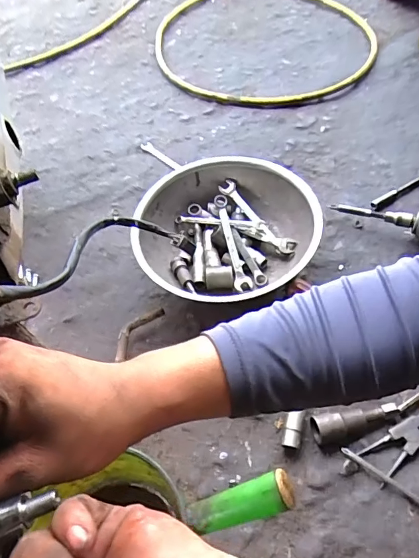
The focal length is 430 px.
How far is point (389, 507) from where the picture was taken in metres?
0.464

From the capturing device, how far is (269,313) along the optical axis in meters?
0.294

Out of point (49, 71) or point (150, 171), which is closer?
point (150, 171)

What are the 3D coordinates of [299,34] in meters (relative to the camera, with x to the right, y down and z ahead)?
(0.219, -0.590, 1.037)

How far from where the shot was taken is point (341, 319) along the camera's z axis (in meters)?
0.285

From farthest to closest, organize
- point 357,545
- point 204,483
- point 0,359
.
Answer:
point 204,483 > point 357,545 > point 0,359

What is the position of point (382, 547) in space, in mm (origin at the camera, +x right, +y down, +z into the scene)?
(181, 282, 446)

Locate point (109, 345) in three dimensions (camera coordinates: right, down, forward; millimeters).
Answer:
(-143, 95, 609)

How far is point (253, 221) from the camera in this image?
659 mm

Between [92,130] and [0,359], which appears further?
[92,130]

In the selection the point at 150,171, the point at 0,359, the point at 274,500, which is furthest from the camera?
the point at 150,171

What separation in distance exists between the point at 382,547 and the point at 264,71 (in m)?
0.920

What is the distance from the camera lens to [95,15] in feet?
3.775

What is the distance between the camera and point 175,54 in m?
1.049

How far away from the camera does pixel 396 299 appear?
11.50 inches

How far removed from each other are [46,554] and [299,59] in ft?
3.438

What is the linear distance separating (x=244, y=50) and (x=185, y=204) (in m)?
0.534

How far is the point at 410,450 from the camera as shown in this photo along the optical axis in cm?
49.0

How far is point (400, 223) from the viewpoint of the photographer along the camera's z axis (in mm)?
654

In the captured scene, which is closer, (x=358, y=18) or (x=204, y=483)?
(x=204, y=483)

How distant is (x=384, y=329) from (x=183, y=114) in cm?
73.3

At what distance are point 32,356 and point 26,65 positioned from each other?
1065 millimetres

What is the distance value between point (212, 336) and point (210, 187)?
1.545ft
